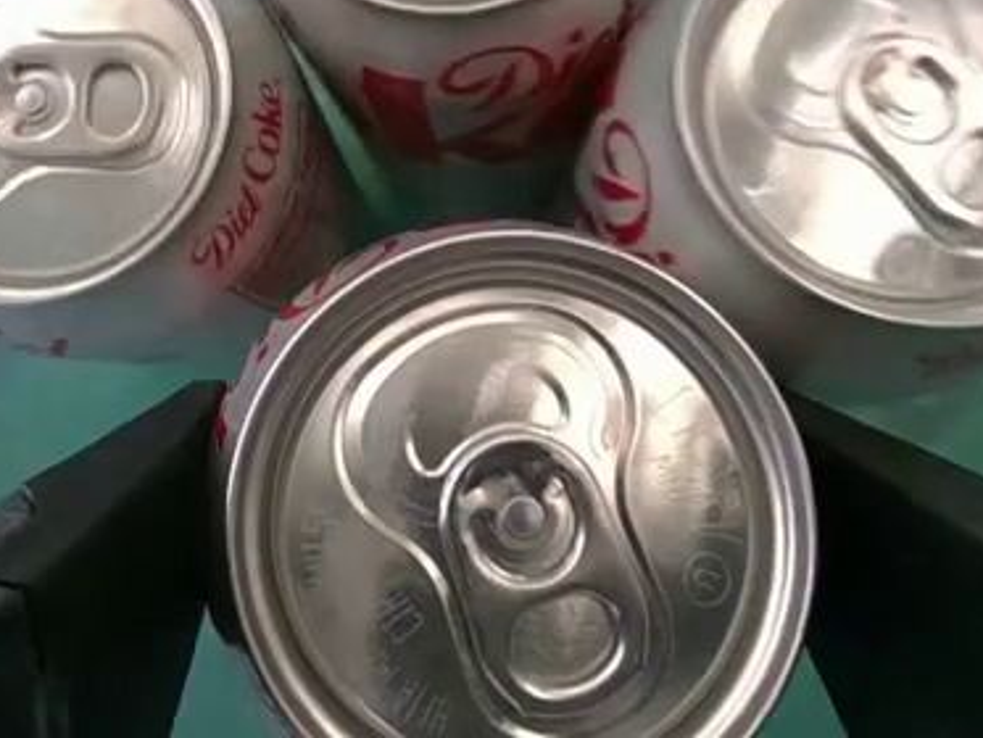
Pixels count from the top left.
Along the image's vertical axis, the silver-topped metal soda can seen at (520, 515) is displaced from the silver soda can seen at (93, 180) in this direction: down.
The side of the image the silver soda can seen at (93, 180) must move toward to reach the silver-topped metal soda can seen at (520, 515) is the right.
